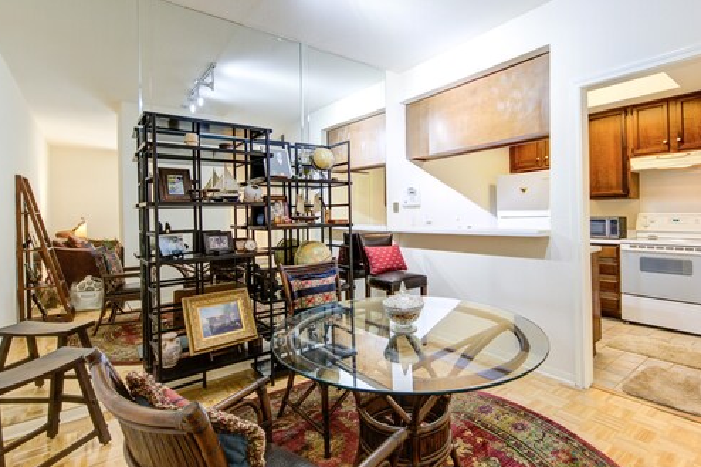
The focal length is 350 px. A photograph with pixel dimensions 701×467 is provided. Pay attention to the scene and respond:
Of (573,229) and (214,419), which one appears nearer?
(214,419)

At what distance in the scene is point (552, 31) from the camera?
2.49m

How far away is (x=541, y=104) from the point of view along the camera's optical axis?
2.66 m

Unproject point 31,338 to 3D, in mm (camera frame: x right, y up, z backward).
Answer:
(-1915, -621, -2280)

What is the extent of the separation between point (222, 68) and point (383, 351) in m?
2.87

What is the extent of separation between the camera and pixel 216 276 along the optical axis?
9.70 ft

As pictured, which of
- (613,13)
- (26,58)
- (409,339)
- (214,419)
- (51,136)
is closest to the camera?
(214,419)

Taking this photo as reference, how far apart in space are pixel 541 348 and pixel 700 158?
3.57 meters

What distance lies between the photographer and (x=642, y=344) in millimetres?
3246

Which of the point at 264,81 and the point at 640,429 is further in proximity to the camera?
the point at 264,81

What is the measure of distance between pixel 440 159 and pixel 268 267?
2356 millimetres

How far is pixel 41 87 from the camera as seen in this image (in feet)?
9.80

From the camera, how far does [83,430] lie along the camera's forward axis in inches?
89.7

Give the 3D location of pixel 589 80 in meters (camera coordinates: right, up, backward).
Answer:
(1.67, 1.07, -2.32)

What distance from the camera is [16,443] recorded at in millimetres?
1829

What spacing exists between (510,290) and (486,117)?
1521 mm

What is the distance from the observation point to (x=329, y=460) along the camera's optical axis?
6.17 ft

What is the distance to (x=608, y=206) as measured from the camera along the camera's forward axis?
442 centimetres

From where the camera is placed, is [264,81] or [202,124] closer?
[202,124]

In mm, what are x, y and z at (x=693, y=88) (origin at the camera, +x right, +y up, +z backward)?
(3538, 1496, -3388)

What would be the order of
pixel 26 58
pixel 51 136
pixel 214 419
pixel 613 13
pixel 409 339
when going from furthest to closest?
pixel 51 136 → pixel 26 58 → pixel 613 13 → pixel 409 339 → pixel 214 419

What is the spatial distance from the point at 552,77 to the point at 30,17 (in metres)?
3.80

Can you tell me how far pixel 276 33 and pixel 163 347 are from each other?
8.71ft
